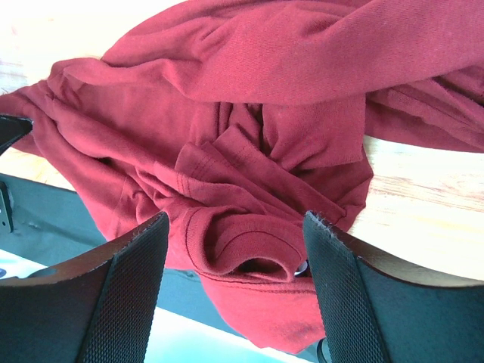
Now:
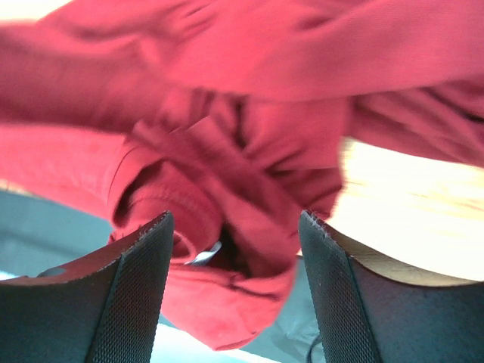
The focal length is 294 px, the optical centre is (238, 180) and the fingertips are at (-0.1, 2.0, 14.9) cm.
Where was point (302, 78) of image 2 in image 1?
[311, 81]
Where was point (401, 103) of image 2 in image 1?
[415, 96]
